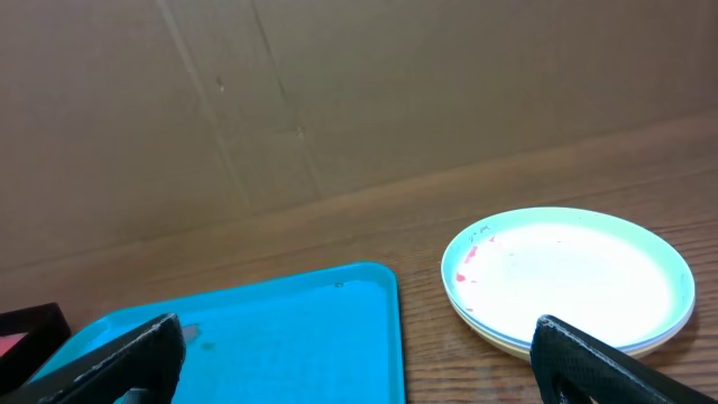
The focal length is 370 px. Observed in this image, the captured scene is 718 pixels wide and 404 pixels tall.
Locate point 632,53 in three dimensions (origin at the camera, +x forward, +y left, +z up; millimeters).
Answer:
(509, -390, 208)

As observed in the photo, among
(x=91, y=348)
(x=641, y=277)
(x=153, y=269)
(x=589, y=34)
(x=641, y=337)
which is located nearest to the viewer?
(x=641, y=337)

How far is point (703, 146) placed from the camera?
45.4 centimetres

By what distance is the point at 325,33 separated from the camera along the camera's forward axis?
53.6 cm

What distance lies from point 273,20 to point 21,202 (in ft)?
2.091

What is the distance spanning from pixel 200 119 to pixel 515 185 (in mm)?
509

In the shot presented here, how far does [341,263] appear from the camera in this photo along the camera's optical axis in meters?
0.459

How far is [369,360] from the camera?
31.1 centimetres

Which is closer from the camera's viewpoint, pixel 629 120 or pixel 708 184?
pixel 708 184

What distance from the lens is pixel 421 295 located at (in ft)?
1.199

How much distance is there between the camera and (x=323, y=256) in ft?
1.589

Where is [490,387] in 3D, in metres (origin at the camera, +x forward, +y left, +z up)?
(0.262, -0.098, -0.136)

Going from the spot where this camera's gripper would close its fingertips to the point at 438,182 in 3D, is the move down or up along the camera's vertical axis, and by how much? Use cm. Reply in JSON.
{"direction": "up", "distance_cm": 6.4}

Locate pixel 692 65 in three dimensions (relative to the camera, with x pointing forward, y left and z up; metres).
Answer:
(0.509, -0.475, 0.190)

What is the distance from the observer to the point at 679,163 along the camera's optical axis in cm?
43.7

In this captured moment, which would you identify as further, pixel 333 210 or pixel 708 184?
pixel 333 210

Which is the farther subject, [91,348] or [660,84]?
[660,84]

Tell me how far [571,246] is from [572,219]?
31 mm

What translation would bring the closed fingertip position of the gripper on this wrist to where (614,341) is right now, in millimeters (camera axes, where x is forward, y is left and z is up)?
(166, -187, -67)

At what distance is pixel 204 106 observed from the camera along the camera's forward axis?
60.2 centimetres

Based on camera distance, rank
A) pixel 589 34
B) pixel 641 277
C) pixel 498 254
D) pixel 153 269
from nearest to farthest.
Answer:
pixel 641 277, pixel 498 254, pixel 589 34, pixel 153 269

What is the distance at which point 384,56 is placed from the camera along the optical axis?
0.543 m

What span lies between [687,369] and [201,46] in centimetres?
66.0

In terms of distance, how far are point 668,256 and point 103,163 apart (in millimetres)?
817

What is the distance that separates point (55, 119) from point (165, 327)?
753 millimetres

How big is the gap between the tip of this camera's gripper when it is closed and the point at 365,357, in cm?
24.3

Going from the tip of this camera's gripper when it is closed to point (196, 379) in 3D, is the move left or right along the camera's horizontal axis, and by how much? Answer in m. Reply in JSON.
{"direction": "left", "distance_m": 0.153}
